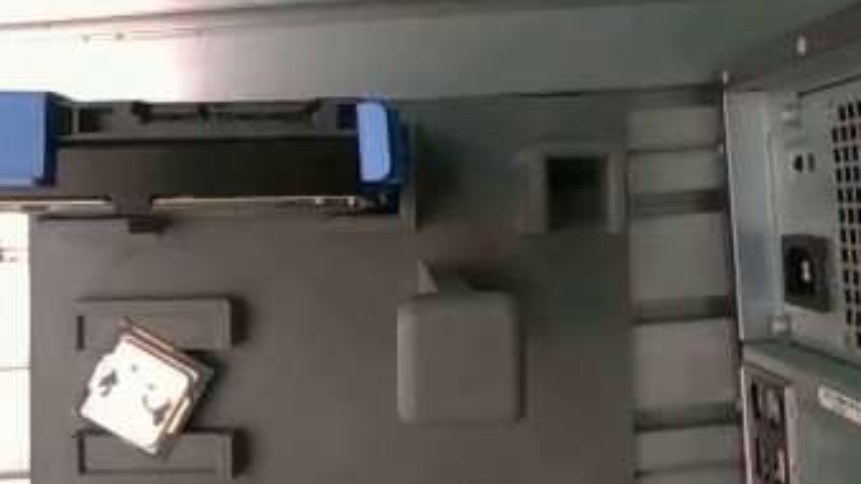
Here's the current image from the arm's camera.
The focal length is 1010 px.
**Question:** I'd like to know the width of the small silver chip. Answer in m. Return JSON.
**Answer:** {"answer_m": 0.035}

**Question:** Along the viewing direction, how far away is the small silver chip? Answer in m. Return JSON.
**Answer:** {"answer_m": 0.350}

